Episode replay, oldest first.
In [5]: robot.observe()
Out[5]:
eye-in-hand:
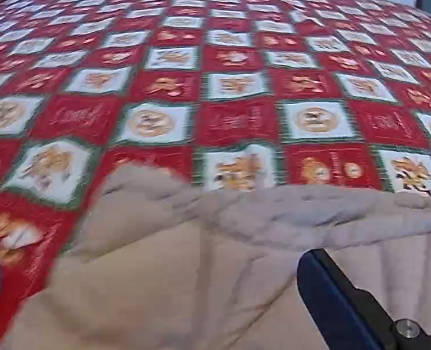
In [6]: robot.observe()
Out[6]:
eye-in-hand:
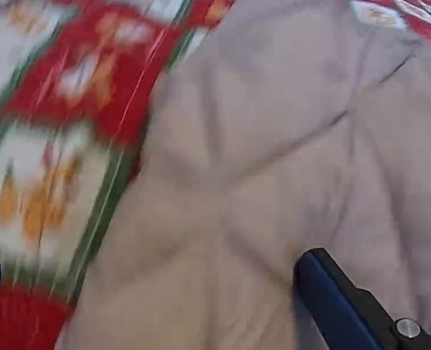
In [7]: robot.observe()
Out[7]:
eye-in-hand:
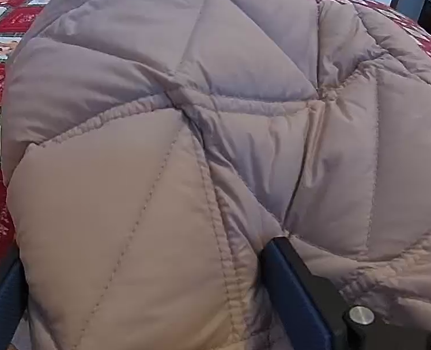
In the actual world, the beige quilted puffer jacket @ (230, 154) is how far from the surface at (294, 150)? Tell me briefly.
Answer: Estimated: 2.2 centimetres.
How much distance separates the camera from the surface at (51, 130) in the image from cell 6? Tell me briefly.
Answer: About 18.0 centimetres from the camera.
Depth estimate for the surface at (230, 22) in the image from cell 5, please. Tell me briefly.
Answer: Close to 70.1 centimetres.
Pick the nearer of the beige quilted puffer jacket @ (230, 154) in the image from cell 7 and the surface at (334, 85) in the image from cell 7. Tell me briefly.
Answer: The closer one is the beige quilted puffer jacket @ (230, 154) in the image from cell 7.
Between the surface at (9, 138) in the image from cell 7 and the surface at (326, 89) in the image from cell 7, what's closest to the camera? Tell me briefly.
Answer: The surface at (9, 138) in the image from cell 7, by the look of it.
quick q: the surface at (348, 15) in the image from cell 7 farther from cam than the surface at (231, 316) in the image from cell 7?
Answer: yes
